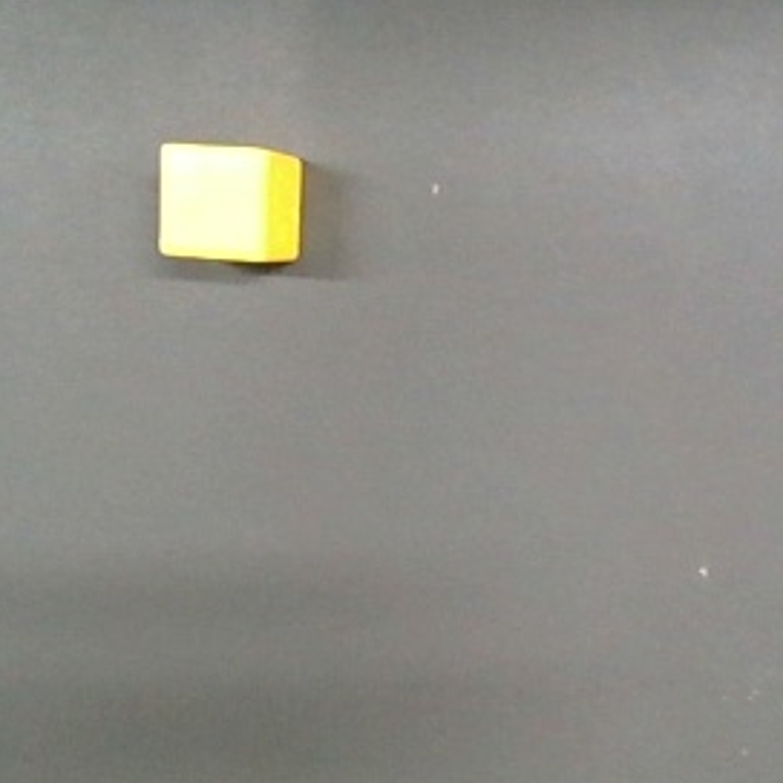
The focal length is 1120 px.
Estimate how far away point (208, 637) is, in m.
0.588
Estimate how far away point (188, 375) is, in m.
0.562
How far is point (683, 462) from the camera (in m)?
0.563
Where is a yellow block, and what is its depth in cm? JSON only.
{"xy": [228, 197], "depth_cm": 49.7}
